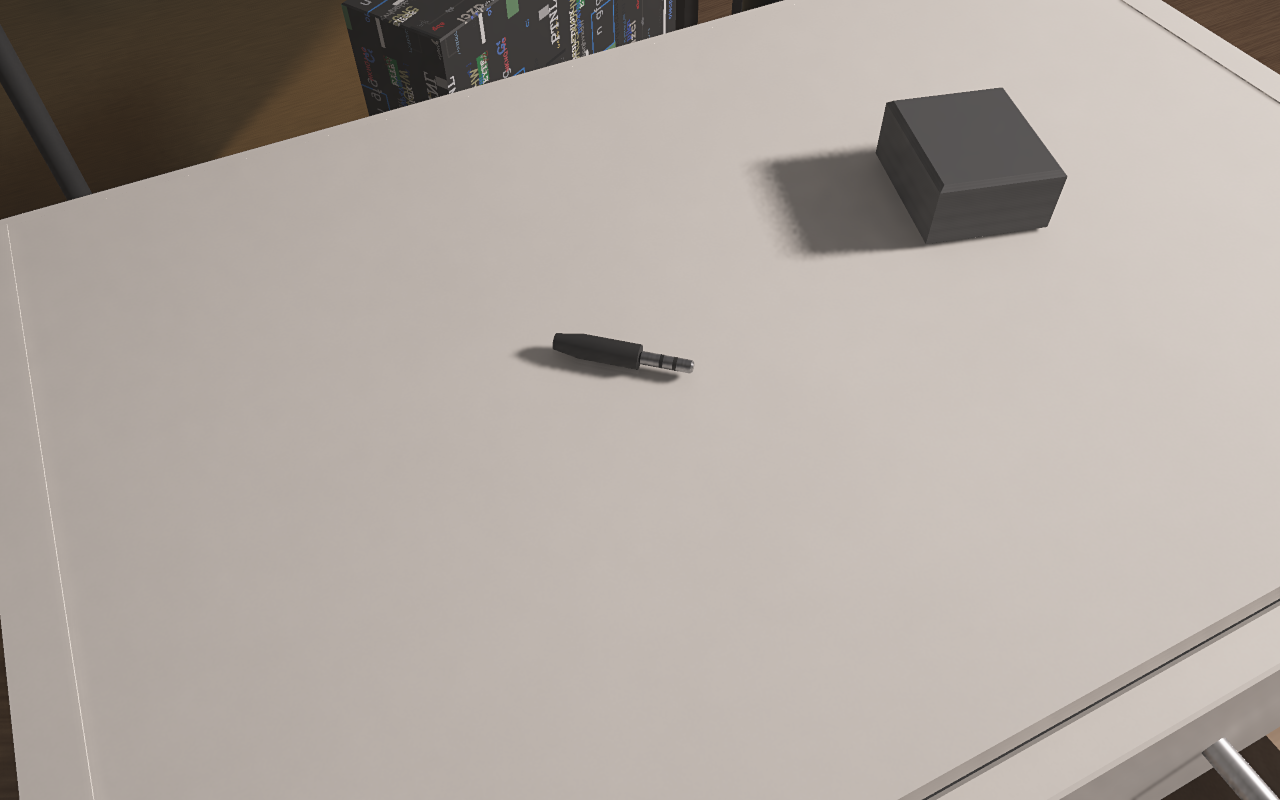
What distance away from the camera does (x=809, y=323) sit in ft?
0.879

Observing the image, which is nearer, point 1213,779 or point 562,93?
point 562,93

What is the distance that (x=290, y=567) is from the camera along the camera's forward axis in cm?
22.2

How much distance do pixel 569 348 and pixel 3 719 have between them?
47.6 cm

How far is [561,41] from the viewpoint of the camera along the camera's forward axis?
516mm

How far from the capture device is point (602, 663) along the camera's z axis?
0.681 feet

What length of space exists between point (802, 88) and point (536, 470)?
0.571 ft

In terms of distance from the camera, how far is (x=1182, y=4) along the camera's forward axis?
2587 mm

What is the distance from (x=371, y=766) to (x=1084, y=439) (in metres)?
0.177

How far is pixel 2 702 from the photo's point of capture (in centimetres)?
55.3

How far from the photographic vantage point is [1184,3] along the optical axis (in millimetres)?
2590

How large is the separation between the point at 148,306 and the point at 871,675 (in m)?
0.210

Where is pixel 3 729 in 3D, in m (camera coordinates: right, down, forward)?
(-0.344, 0.178, 0.544)

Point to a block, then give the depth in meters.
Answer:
(968, 165), 0.276 meters

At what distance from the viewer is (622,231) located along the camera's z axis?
292 mm

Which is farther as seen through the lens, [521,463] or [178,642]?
[521,463]

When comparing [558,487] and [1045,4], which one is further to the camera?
[1045,4]

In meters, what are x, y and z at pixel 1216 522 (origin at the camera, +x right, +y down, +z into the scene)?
(0.131, 0.028, 0.228)
